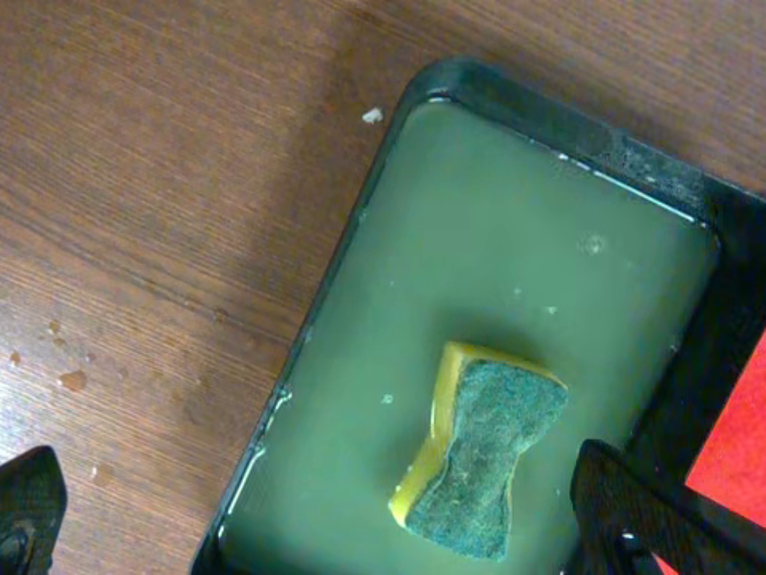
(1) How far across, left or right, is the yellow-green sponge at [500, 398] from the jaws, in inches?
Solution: 3.2 inches to the right.
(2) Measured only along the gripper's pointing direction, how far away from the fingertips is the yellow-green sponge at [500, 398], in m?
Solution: Approximately 0.122 meters.
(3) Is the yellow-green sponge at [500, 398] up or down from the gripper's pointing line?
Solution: Down.
